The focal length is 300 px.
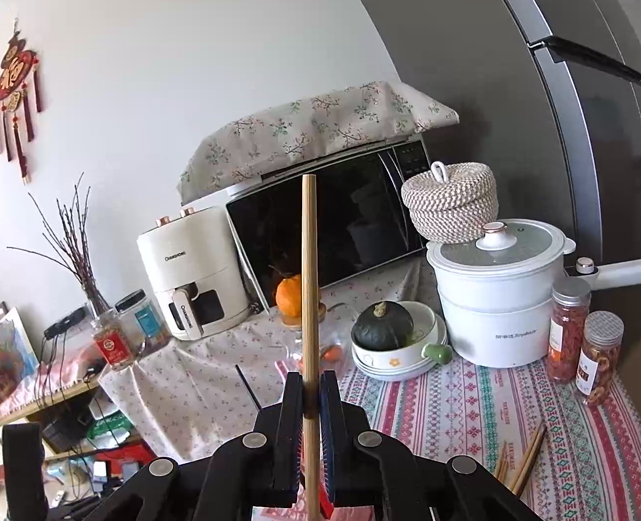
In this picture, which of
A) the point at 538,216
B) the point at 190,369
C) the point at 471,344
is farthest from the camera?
the point at 190,369

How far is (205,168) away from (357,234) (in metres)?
0.34

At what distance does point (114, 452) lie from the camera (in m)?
0.68

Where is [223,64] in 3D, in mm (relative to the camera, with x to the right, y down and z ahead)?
(-298, -644, 798)

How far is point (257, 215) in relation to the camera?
59.1 centimetres

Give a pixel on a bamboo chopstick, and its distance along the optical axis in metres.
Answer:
(310,351), 0.113 metres

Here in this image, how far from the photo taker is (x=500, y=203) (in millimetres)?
670

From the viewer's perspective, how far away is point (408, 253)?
2.192 ft

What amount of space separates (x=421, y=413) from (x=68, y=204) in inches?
45.26

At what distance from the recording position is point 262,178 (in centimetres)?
58.4

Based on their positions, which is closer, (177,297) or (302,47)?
(177,297)

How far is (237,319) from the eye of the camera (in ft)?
2.30

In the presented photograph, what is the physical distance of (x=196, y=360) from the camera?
0.67 m

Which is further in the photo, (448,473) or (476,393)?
(476,393)

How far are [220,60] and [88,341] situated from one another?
1.04 metres

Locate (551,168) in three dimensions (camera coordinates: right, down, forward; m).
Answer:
(0.461, -0.205, 0.464)

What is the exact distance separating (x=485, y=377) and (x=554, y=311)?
155 mm

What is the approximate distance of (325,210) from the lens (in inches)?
24.39
